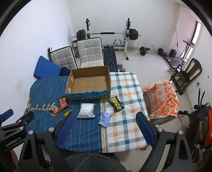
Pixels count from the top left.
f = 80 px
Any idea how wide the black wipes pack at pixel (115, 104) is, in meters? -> 0.066 meters
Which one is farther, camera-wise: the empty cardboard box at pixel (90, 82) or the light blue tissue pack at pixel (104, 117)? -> the empty cardboard box
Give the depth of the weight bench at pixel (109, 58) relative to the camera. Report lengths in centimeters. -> 178.1 centimeters
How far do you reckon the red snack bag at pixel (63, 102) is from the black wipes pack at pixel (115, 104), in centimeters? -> 41.6 centimeters
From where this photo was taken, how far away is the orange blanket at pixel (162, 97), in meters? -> 0.605 meters
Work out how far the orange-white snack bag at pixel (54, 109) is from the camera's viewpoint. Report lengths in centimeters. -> 54.9 centimeters
